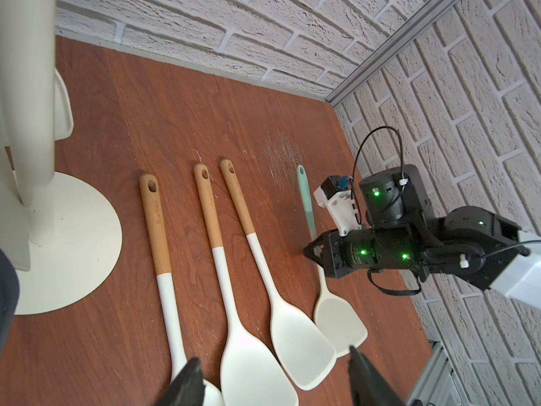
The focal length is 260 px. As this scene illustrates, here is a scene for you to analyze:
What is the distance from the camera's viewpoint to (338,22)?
1.827 ft

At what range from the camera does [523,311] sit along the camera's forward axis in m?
0.545

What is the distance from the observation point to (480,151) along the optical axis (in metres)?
0.565

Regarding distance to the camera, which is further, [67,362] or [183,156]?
[183,156]

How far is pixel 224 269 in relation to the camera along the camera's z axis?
0.362 m

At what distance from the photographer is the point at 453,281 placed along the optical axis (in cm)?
63.8

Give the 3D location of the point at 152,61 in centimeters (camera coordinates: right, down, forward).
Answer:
(-19.0, -21.2, 43.8)

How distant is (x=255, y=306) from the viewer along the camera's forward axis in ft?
1.265

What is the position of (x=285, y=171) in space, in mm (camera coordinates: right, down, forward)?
(31, -58, 535)

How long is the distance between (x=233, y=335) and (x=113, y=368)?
0.134m

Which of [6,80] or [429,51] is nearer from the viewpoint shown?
[6,80]

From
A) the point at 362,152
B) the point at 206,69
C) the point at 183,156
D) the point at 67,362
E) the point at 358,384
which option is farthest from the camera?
the point at 362,152

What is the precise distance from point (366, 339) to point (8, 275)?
544mm

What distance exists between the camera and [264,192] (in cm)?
47.9

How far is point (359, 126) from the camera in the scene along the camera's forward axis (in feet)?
2.503

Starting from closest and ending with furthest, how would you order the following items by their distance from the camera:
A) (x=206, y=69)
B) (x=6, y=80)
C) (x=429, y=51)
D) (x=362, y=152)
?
(x=6, y=80) → (x=206, y=69) → (x=429, y=51) → (x=362, y=152)

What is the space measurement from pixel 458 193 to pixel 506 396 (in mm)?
470

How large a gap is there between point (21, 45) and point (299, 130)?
0.558m

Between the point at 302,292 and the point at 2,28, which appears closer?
the point at 2,28

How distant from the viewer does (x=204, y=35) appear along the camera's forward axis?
47.5cm

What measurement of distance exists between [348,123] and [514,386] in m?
0.744

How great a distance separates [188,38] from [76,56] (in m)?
0.176

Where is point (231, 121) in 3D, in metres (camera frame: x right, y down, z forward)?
(-0.071, -0.141, 0.497)
